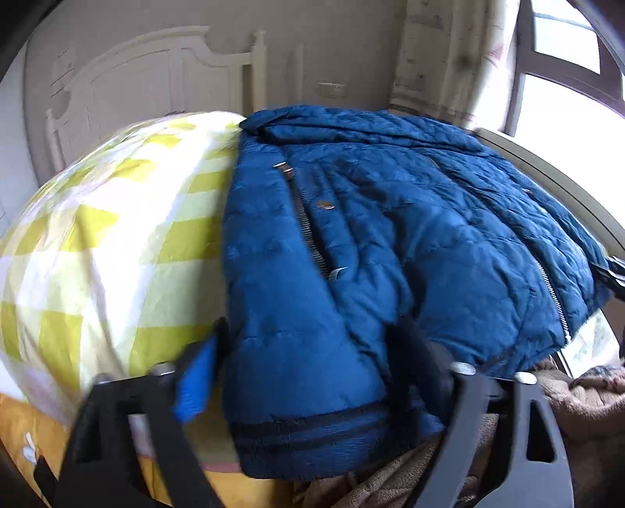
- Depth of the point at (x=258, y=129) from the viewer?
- The depth is 32.0 cm.
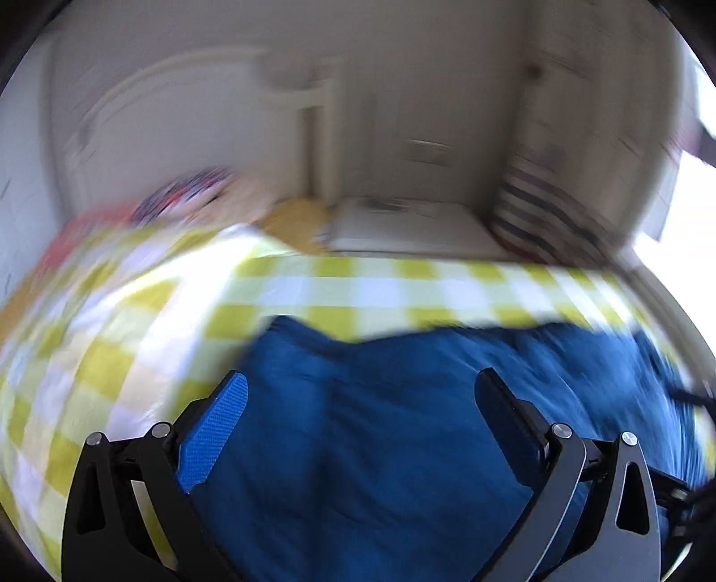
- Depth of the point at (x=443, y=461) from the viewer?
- The depth is 13.9 cm.
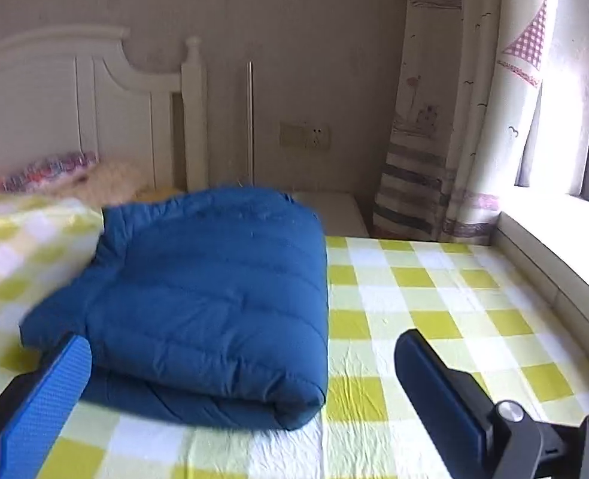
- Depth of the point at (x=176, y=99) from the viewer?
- The depth is 118.4 cm.
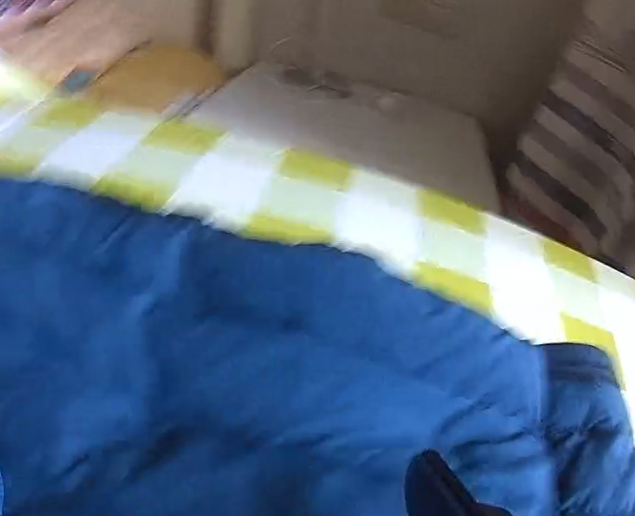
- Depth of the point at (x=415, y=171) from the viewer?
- The depth is 77.6 cm.
